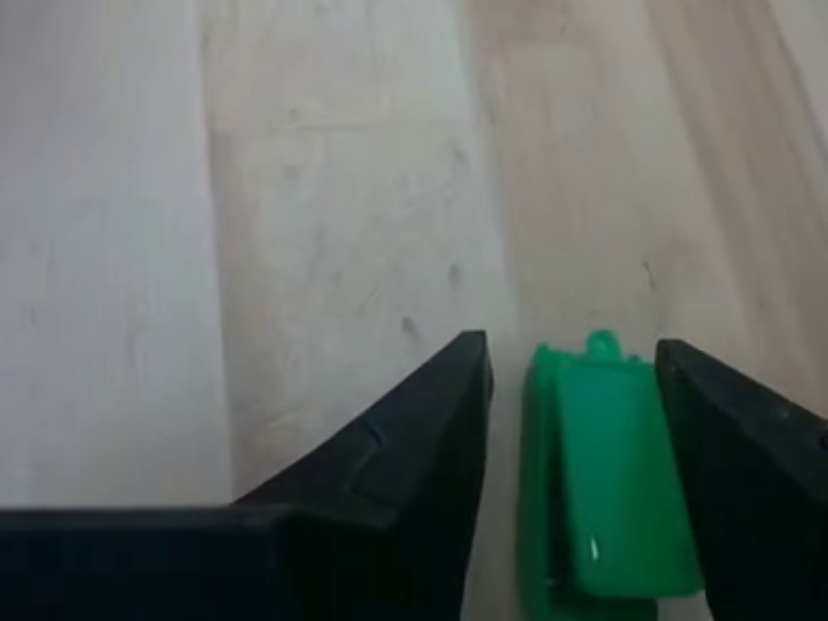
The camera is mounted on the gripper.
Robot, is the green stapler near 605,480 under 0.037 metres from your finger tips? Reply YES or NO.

YES

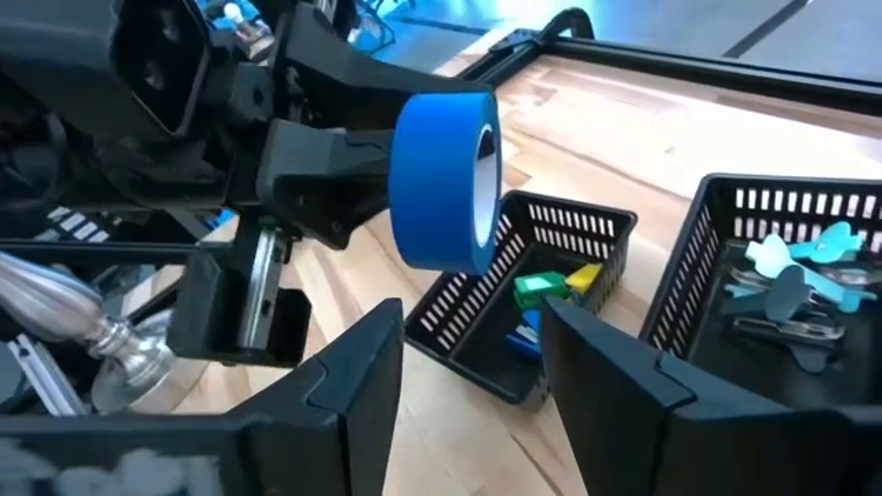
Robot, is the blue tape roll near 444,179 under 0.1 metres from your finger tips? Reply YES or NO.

YES

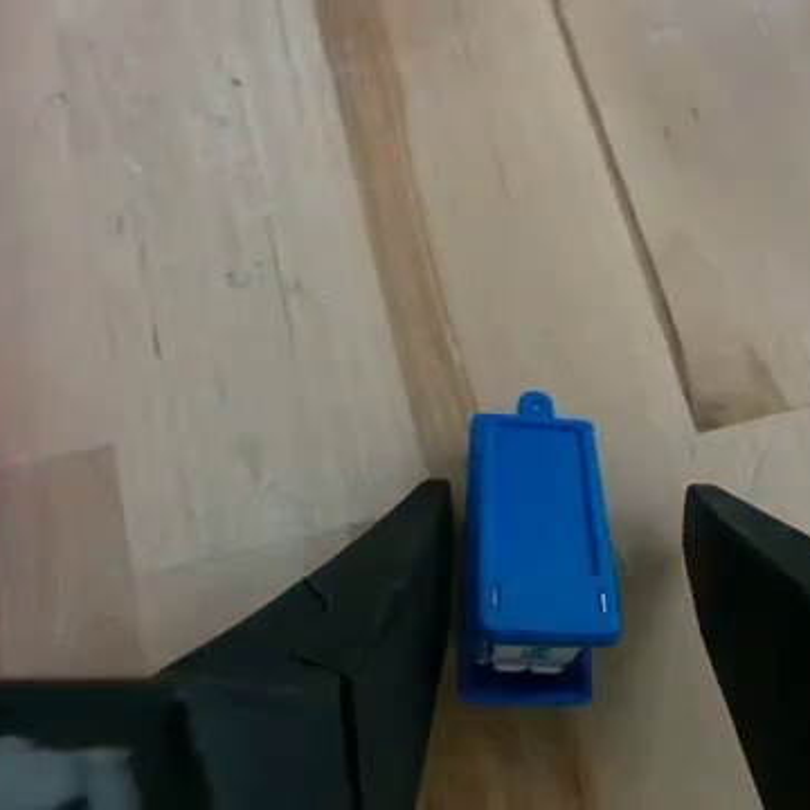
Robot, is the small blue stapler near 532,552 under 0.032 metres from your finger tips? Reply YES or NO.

YES

